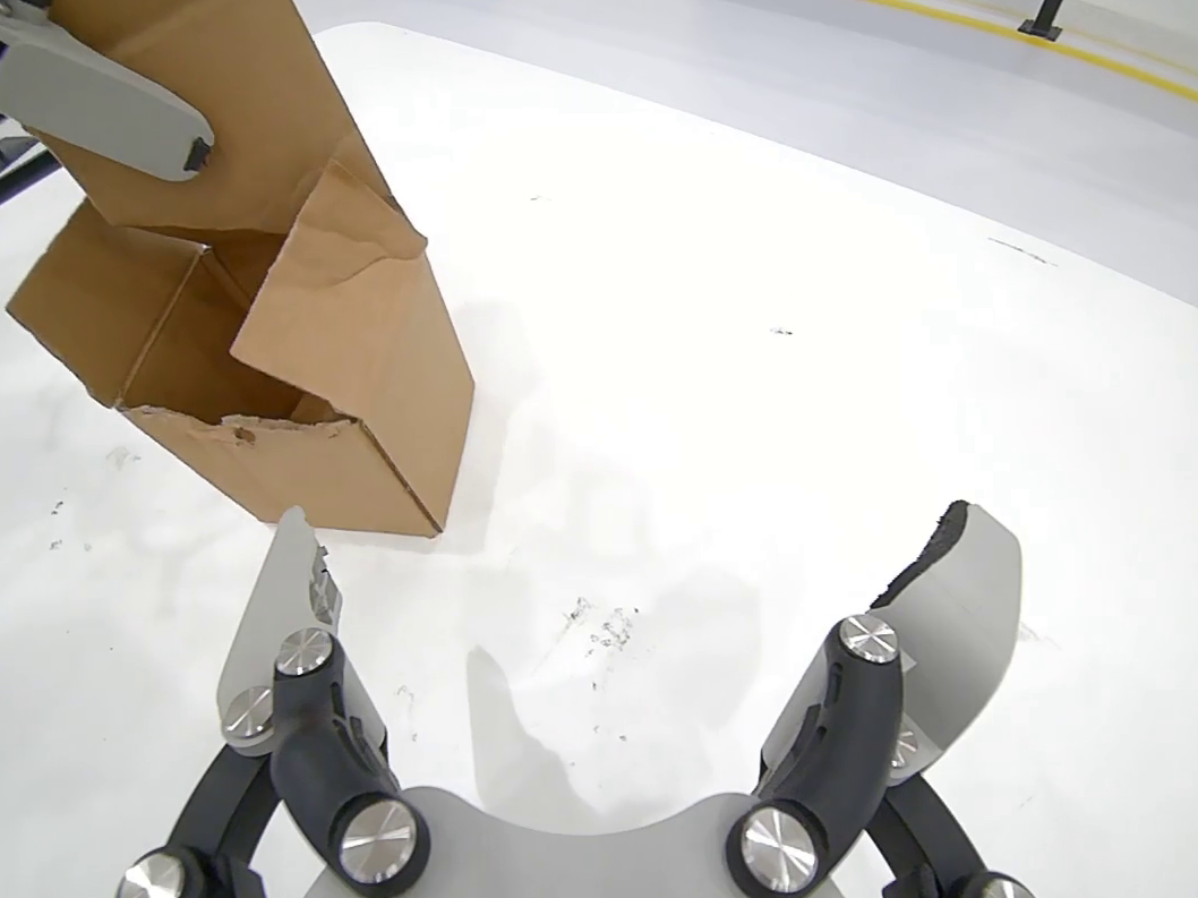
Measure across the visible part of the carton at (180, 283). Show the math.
Physical size: about 10.7 cm
Edges: (53, 354), (380, 172)
Size in pixels = sqrt((380 - 53)^2 + (354 - 172)^2) = 374 px
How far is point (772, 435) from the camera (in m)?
0.230
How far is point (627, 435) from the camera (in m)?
0.237
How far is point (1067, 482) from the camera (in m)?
0.206
